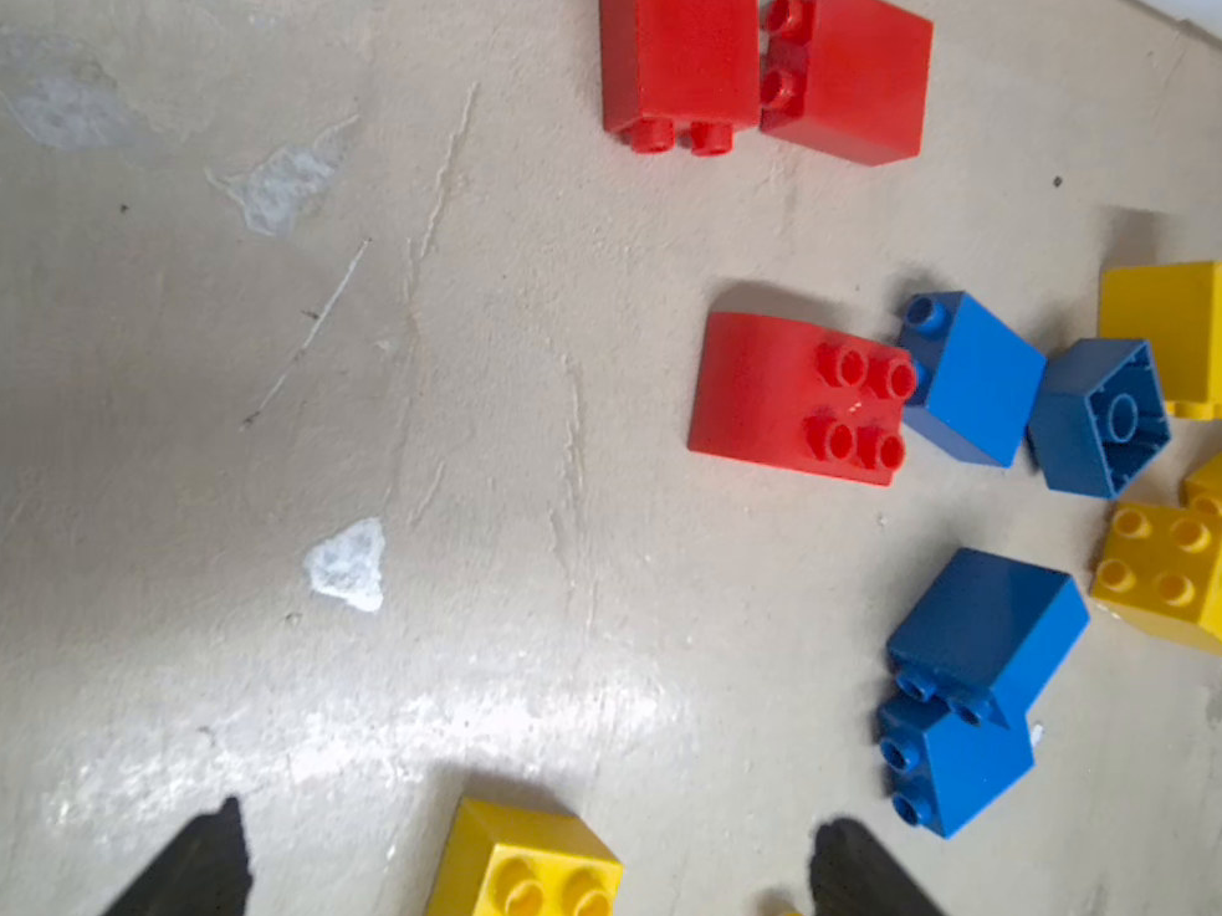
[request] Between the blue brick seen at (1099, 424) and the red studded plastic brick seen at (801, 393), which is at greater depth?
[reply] the blue brick
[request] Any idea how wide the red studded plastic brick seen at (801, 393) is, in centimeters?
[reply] about 3.1cm
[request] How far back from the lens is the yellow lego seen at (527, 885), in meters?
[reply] about 0.165m
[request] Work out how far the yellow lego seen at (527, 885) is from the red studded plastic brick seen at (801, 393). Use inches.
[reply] about 4.5in
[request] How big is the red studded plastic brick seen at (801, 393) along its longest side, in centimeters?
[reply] about 5.1cm
